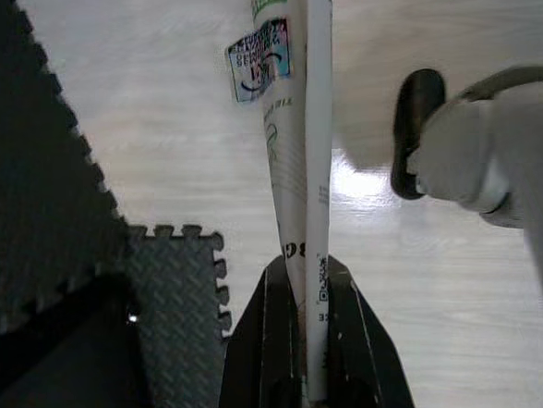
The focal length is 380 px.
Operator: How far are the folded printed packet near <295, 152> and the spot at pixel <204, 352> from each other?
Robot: 65.3 cm
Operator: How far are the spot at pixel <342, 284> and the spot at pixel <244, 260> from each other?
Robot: 56.6 cm
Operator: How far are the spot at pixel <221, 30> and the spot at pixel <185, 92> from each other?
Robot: 11.0 cm
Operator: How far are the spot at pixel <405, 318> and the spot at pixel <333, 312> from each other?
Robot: 60.9 cm
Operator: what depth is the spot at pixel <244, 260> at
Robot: 63.6 cm
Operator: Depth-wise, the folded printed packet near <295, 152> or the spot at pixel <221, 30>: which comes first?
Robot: the folded printed packet near <295, 152>
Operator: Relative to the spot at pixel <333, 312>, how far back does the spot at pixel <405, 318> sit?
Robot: 54.6 cm
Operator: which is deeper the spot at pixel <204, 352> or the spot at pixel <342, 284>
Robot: the spot at pixel <204, 352>
